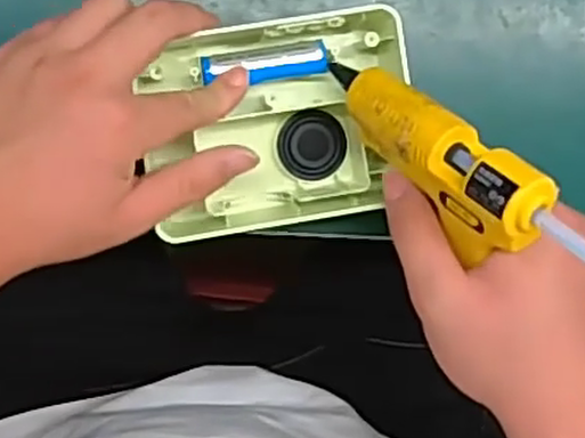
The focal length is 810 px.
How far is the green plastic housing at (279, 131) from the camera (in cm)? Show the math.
Opposite edges: (135, 89), (405, 48)
True size ≈ 14.8 cm
Size in the image = √((405 - 135)² + (89 - 48)²) = 273 px
Depth = focal length × true size / size in the image = 810 × 14.8 / 273 = 43.9 cm
